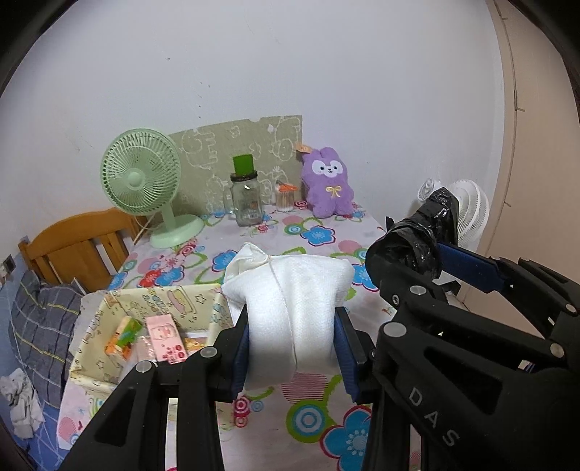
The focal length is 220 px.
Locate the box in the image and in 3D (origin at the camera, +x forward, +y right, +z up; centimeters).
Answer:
(109, 326), at (22.9, -26.5, -10.6)

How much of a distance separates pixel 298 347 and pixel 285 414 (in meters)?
0.183

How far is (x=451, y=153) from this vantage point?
699mm

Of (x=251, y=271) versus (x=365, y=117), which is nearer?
(x=251, y=271)

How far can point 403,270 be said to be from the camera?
96 mm

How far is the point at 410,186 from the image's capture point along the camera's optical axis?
2.508 ft

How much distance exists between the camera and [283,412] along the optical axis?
0.700 feet

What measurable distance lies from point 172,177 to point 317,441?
0.542 meters

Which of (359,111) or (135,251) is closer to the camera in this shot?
(135,251)

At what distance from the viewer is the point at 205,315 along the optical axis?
278 mm

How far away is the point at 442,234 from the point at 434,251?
2.0cm

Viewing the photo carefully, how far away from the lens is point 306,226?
575mm

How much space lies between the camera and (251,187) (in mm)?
545

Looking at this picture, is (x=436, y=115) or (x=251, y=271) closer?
(x=251, y=271)

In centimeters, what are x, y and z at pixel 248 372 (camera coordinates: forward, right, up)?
(9.0, -2.0, -5.4)

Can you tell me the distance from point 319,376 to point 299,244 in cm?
31.2

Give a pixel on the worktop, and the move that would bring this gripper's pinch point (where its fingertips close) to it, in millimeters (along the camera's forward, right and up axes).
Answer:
(319, 417), offset (75, 32, -154)

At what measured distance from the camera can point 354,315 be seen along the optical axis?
33.0cm

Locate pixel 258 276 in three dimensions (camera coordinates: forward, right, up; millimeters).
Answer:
(112, -17, -12)
